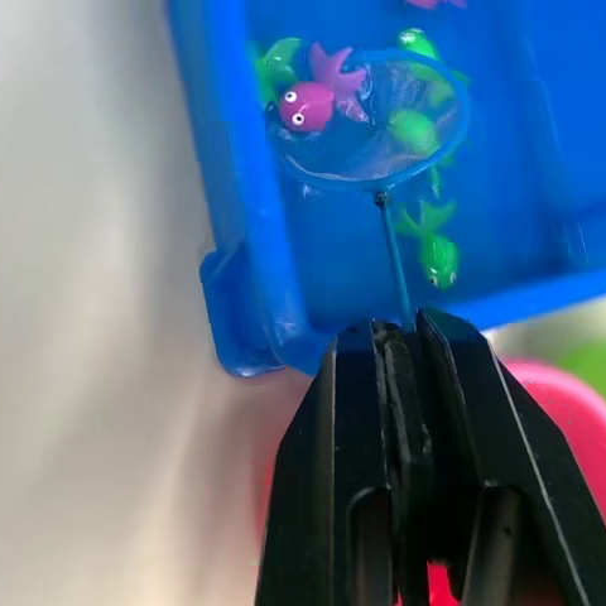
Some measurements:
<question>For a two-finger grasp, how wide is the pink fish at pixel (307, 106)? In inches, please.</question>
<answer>0.9in</answer>
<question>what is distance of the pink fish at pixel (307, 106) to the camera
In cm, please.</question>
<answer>19.8cm</answer>
